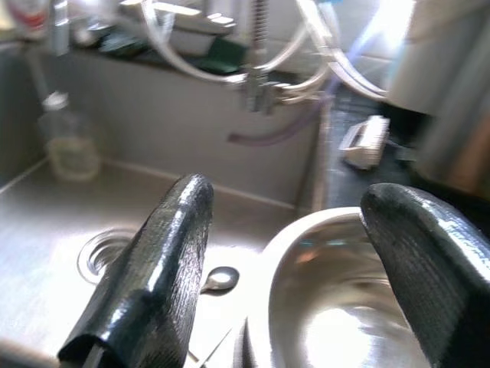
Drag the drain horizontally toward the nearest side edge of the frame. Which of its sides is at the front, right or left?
left

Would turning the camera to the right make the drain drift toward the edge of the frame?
yes

